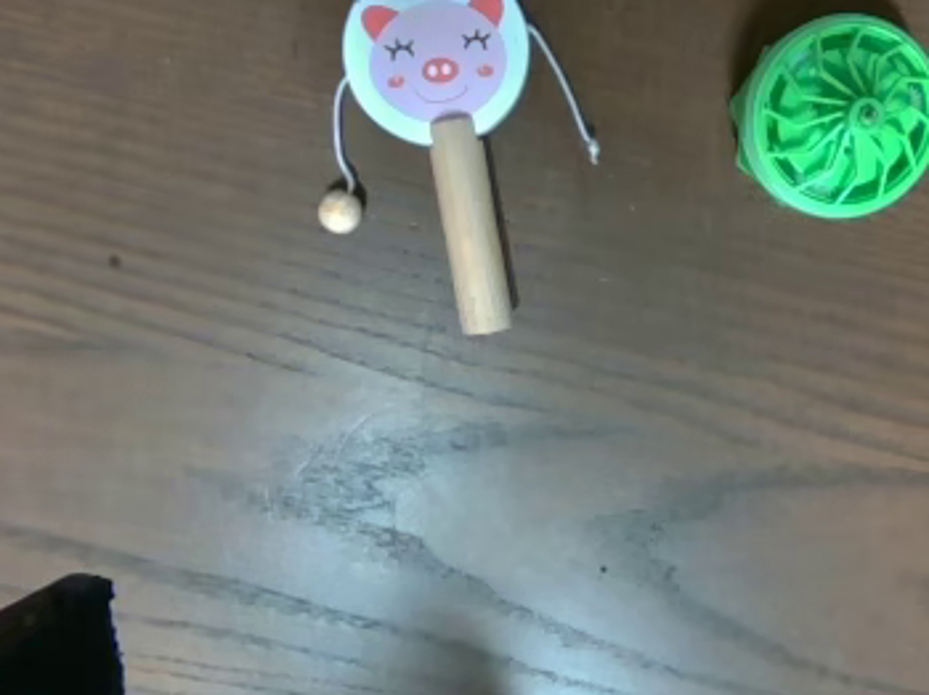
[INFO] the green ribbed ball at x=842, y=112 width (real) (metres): 0.052
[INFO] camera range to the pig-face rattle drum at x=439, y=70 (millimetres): 230
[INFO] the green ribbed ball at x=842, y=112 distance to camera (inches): 8.5
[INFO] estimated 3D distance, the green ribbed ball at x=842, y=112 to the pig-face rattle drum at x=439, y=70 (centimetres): 10.5
